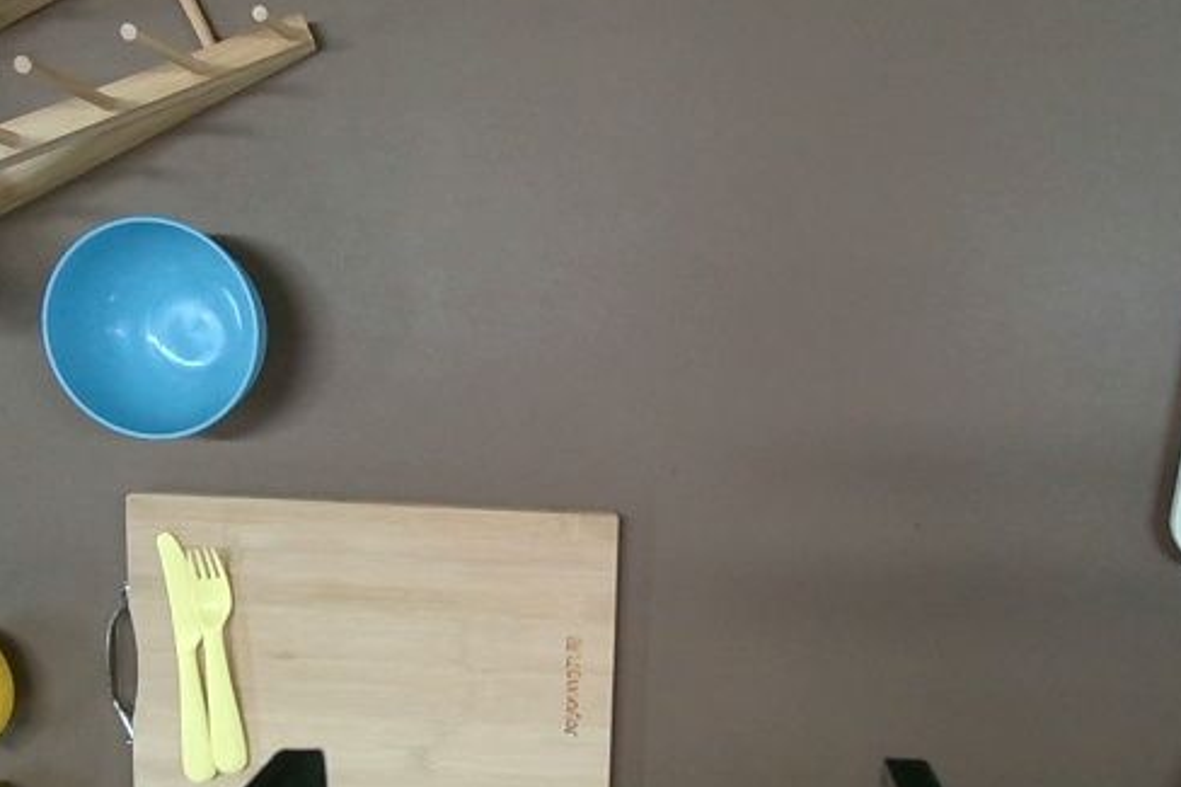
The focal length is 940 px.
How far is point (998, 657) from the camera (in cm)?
64.4
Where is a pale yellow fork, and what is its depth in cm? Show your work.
Location: (211, 589)
Opposite edges: (207, 547), (232, 771)
Span in pixels = sqrt((232 - 207)^2 + (771 - 547)^2) = 225 px
True span: about 15.5 cm
Depth = focal length * true span / span in pixels = 940 * 15.5 / 225 = 64.8 cm
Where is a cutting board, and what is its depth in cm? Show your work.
Location: (427, 645)
Opposite edges: (139, 664), (611, 683)
Span in pixels = sqrt((611 - 139)^2 + (683 - 664)^2) = 472 px
True span: about 32.3 cm
Depth = focal length * true span / span in pixels = 940 * 32.3 / 472 = 64.3 cm
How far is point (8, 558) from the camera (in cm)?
64.1
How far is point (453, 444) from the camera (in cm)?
62.9
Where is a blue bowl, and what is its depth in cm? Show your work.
Location: (153, 313)
Opposite edges: (76, 403), (226, 252)
Span in pixels = sqrt((226 - 76)^2 + (403 - 252)^2) = 213 px
True span: about 13.4 cm
Depth = focal length * true span / span in pixels = 940 * 13.4 / 213 = 59.1 cm
